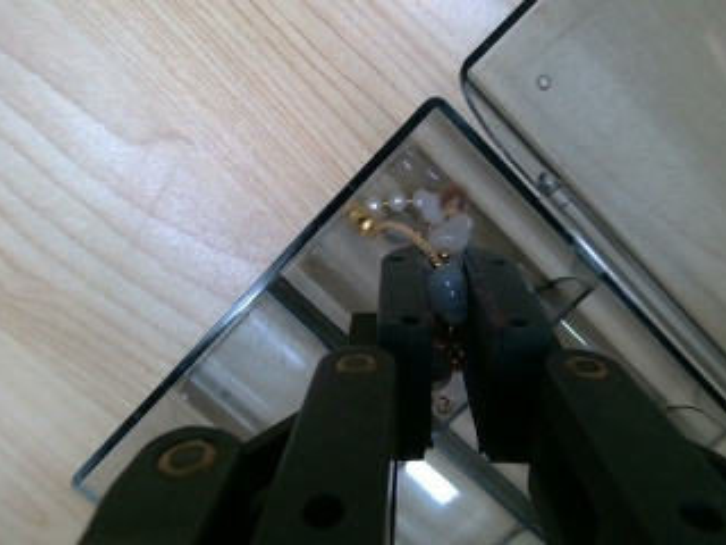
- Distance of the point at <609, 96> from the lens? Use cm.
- Somewhere near 13.6cm.
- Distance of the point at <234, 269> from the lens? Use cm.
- Somewhere near 15.4cm.
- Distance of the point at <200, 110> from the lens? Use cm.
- Somewhere near 14.5cm.
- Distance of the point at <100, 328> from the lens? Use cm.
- Somewhere near 16.1cm.
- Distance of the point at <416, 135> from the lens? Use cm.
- Somewhere near 14.1cm.
